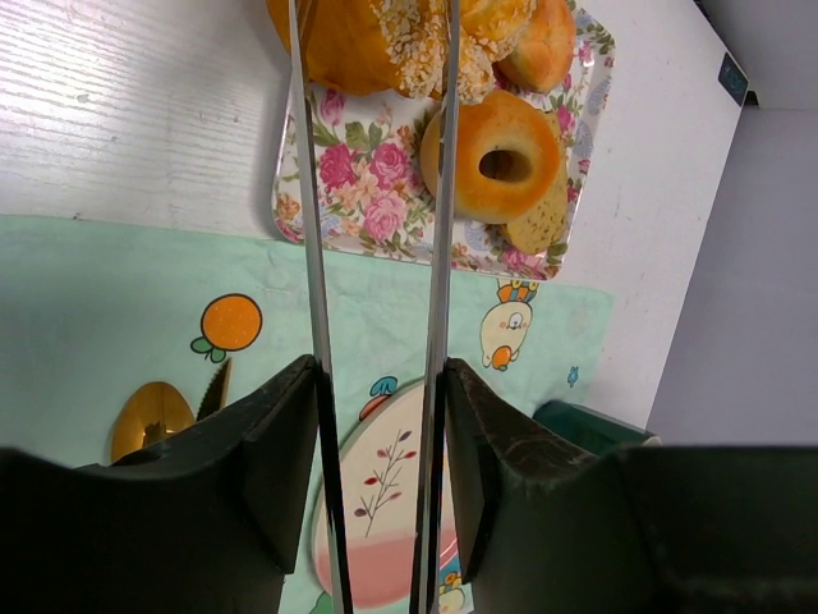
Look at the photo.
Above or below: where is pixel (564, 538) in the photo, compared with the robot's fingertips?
Below.

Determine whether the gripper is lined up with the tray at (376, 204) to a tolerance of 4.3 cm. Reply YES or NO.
NO.

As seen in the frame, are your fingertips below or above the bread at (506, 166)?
Below.

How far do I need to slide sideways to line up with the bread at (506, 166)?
Right 7.6 cm.

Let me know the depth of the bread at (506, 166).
33.6 cm.

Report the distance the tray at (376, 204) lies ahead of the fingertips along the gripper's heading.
17.9 cm.

